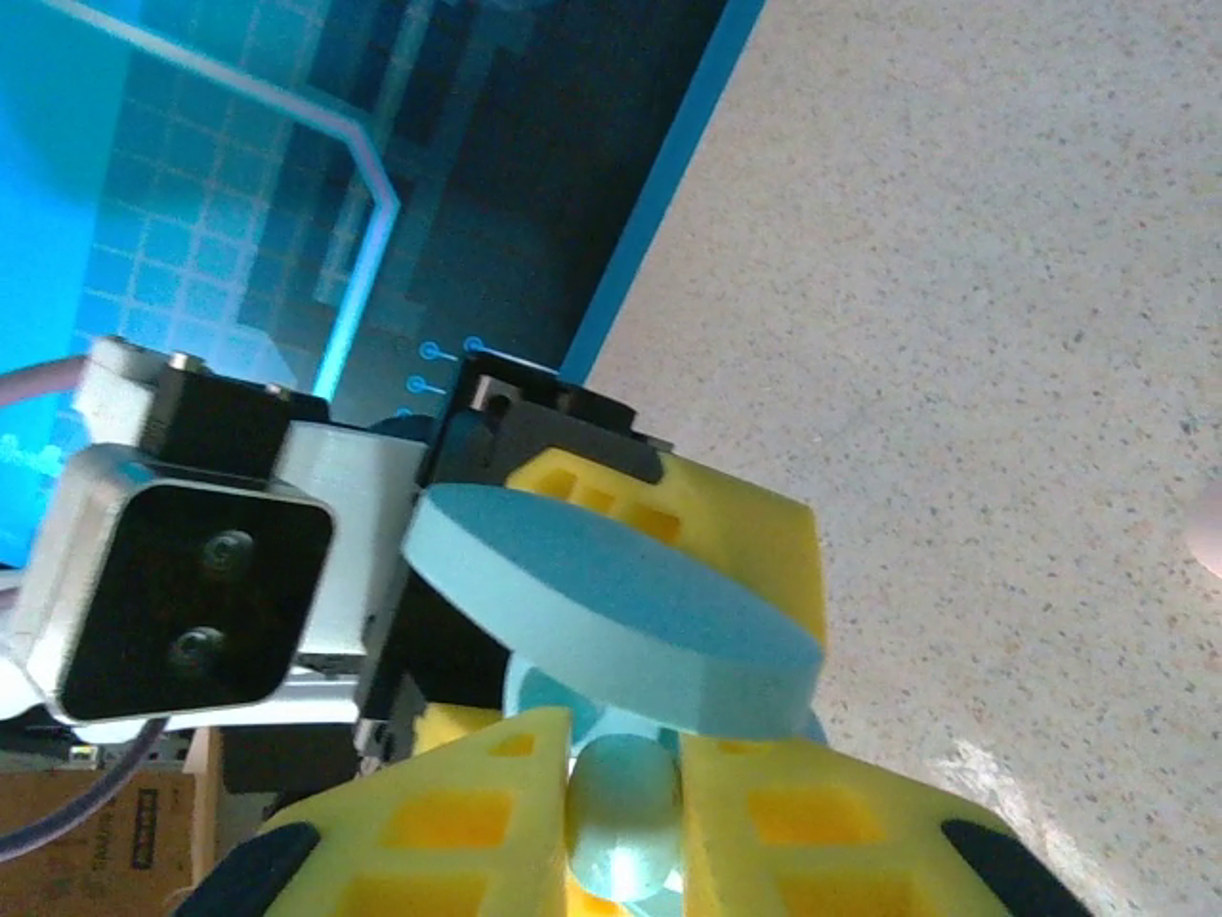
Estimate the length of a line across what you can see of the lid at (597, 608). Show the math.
Real span ≈ 5.2 cm
Opposite edges: (412, 521), (809, 709)
Span in pixels = √((809 − 412)² + (709 − 521)²) = 439 px
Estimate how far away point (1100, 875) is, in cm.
29.1
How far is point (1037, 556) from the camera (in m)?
0.337
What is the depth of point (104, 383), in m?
0.144
